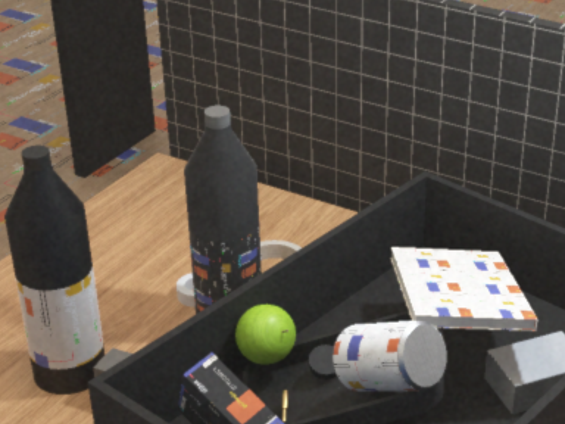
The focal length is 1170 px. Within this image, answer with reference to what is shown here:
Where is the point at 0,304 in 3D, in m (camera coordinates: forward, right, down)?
(1.612, -0.375, 0.123)

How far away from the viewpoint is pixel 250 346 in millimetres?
1385

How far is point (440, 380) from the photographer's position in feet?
4.21

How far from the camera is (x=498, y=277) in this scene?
4.736 ft

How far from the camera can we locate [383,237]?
1.61 metres

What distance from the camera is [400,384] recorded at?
4.015 ft

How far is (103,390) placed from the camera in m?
1.27

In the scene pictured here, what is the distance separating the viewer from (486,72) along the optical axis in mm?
1603

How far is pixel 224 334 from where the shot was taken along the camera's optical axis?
141.5cm

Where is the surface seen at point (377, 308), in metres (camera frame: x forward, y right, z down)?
(1.572, 0.127, 0.130)

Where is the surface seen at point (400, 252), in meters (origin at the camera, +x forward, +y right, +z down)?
(1.504, 0.152, 0.052)

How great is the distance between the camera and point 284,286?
147.2 centimetres
